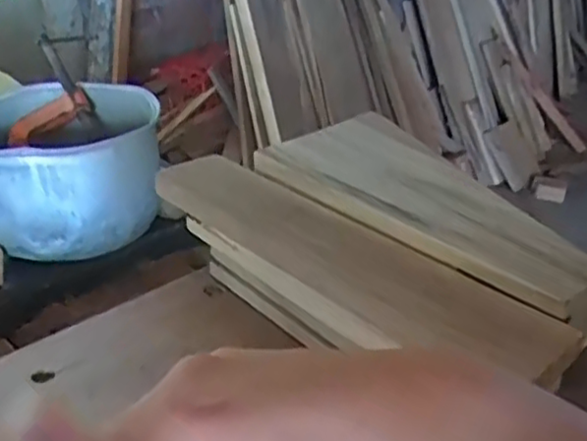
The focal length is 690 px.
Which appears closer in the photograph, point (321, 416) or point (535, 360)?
point (321, 416)

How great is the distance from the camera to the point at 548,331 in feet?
1.37

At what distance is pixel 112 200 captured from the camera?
755mm

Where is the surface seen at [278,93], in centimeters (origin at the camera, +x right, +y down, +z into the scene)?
(-5.3, -46.1, 248.3)

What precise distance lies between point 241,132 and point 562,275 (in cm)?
218.4

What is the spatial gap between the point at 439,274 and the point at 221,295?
0.724 ft

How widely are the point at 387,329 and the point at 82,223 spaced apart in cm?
42.3

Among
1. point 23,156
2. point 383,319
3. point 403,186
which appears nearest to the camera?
point 383,319

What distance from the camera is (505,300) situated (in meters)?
0.45

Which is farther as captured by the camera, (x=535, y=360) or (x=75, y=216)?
(x=75, y=216)

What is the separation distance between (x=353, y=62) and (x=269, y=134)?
1.644ft

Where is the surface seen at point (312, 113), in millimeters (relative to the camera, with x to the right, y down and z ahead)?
(69, -394, 2531)

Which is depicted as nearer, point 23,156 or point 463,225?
point 463,225

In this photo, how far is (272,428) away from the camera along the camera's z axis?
7.49 inches

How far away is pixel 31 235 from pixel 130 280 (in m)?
0.14

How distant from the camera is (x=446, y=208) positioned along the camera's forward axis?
21.33 inches

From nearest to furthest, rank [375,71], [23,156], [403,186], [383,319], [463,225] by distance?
[383,319]
[463,225]
[403,186]
[23,156]
[375,71]

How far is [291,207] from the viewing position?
1.889 feet

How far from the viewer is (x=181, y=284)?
630 millimetres

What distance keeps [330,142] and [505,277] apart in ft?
0.89

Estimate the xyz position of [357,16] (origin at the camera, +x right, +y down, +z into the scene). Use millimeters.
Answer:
(265, -844, 2837)

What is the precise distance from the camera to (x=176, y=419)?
0.19 meters

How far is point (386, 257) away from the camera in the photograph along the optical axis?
1.651 ft
